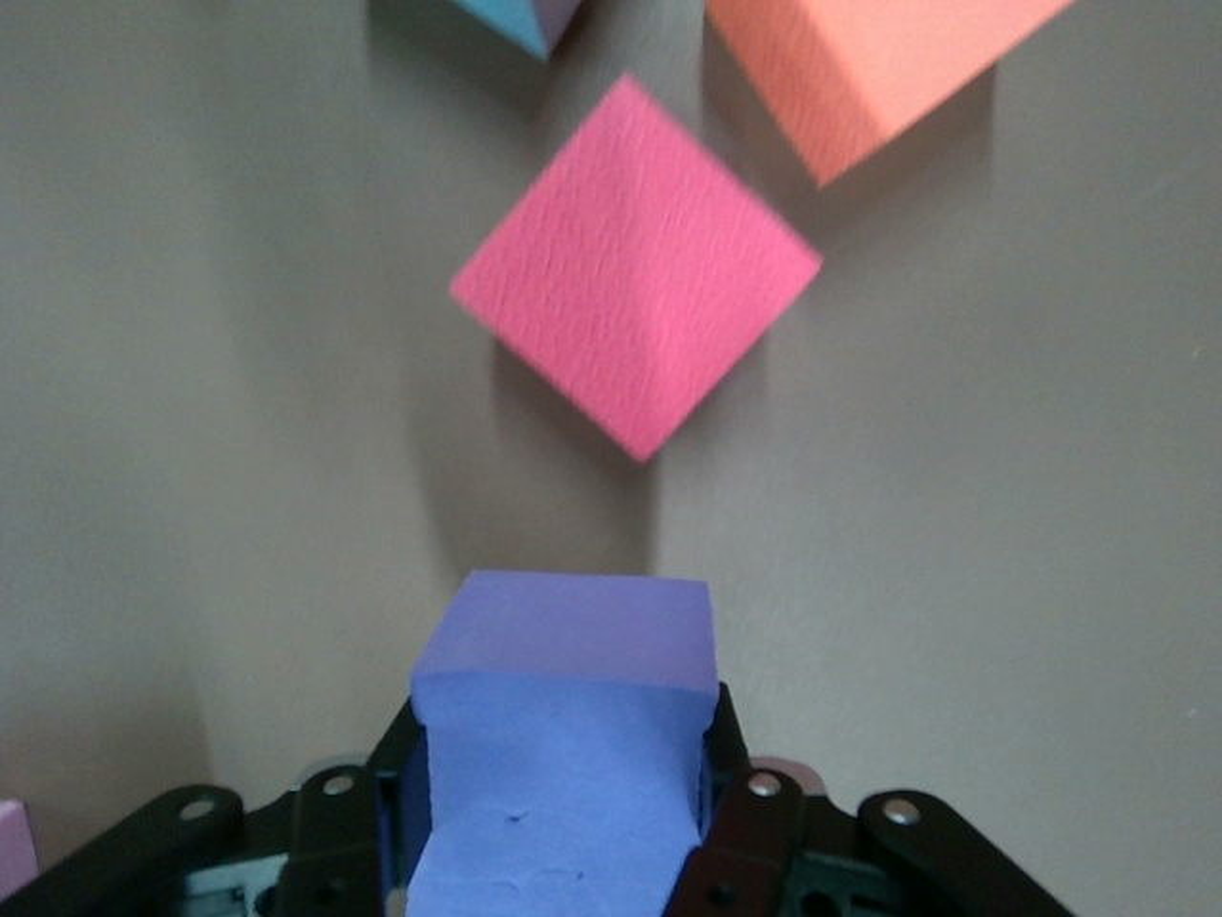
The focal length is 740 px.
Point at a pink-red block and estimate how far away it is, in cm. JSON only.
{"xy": [638, 268], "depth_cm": 16.4}
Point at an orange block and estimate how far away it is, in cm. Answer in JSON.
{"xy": [846, 71], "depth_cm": 15.8}
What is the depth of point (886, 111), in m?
0.16
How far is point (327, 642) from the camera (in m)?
0.25
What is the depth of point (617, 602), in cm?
15.9
